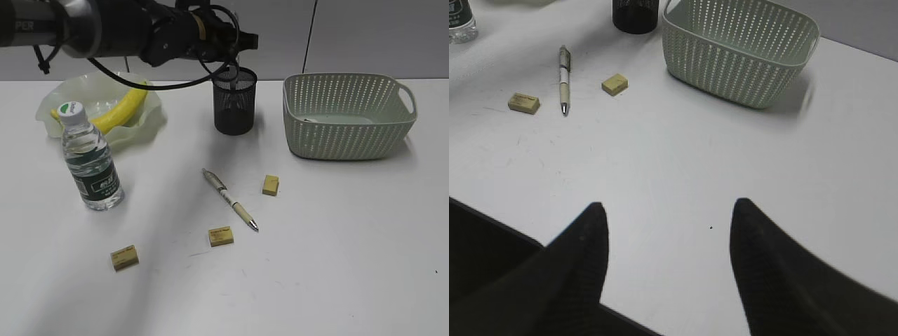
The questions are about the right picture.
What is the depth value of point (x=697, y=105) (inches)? Approximately 19.3 inches.
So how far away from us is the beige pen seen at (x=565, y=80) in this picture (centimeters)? Estimated at 47.5 centimeters.
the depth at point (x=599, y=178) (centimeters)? Point (x=599, y=178) sits about 39.5 centimeters away.
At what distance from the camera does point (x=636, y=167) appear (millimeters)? Depth: 410 millimeters.
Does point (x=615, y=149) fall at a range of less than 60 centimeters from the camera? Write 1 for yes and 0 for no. 1
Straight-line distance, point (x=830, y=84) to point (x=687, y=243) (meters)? About 0.369 meters, straight-line.
